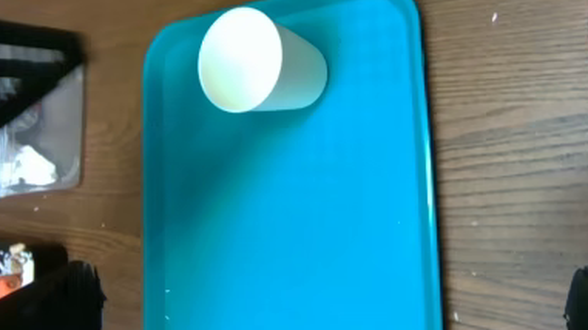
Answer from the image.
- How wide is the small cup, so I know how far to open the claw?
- Looks like 9.5 cm.
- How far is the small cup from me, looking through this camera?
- I'd estimate 35.3 cm.
